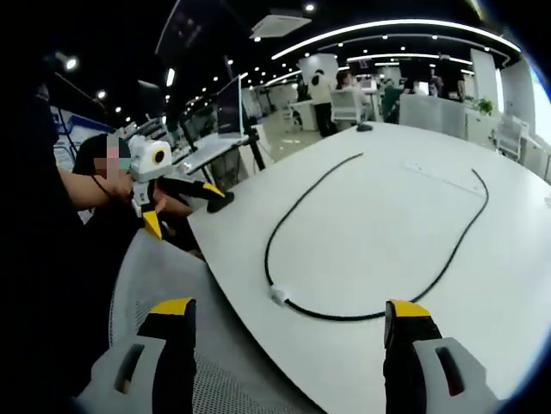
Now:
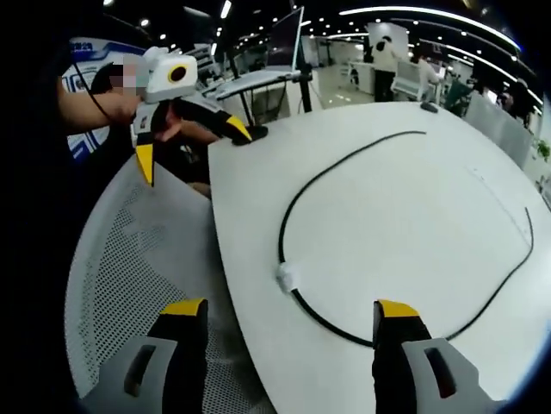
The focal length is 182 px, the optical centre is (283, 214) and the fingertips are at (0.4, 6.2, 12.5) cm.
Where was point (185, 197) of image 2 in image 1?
[184, 261]
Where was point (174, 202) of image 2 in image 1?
[177, 265]
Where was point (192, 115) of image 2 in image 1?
[175, 188]
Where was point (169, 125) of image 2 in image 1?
[156, 201]
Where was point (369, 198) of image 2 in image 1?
[330, 221]
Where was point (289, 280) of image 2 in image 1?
[281, 294]
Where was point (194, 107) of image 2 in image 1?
[175, 181]
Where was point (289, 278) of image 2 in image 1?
[281, 292]
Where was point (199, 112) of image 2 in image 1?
[180, 185]
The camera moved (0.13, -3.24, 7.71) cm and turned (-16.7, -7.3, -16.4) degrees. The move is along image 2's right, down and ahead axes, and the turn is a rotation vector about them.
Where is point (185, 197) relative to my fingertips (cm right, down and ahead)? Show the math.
Same point in image 1: (184, 261)
Lens distortion: too large to triangulate
Depth ≈ 27.3 cm
Right of the camera ≈ -16.5 cm
Down from the camera ≈ -2.9 cm
Offset = (right, down, depth) - fingertips = (-16.5, -2.9, 27.3) - (0.4, 6.2, 12.5) = (-16.9, -9.1, 14.8) cm
Between the fingers? no
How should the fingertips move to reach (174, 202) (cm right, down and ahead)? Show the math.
Same point in image 1: (177, 265)
Lens distortion: too large to triangulate
Depth ≈ 24.4 cm
Right of the camera ≈ -16.8 cm
Down from the camera ≈ -1.9 cm
Offset = (right, down, depth) - fingertips = (-16.8, -1.9, 24.4) - (0.4, 6.2, 12.5) = (-17.2, -8.1, 11.9) cm
Between the fingers? no
